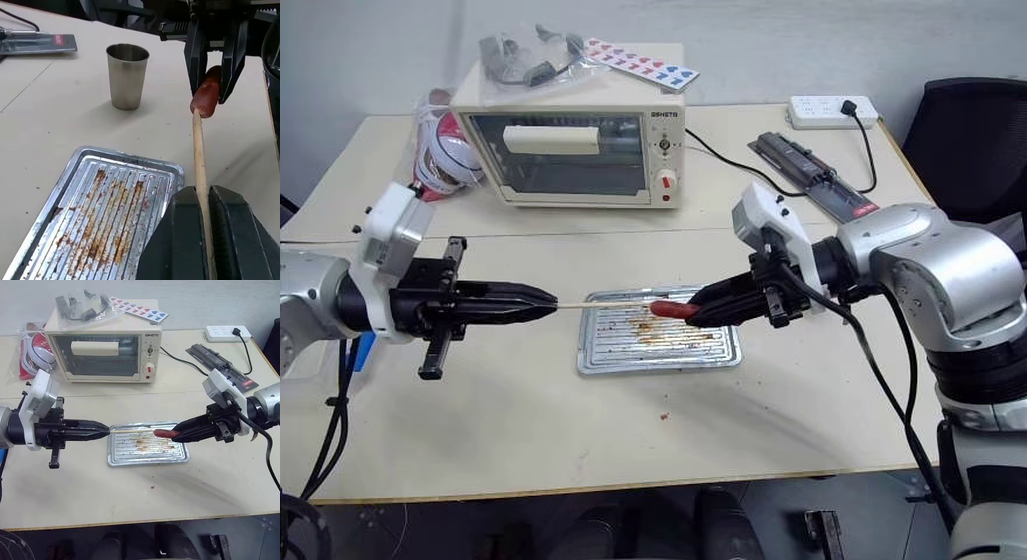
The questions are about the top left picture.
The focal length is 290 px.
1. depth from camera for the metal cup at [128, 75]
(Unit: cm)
Roughly 41 cm from the viewpoint.
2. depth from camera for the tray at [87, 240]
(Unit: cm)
Roughly 29 cm from the viewpoint.
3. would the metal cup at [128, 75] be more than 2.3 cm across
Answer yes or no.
Yes.
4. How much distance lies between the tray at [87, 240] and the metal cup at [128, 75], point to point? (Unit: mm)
It's about 245 mm.
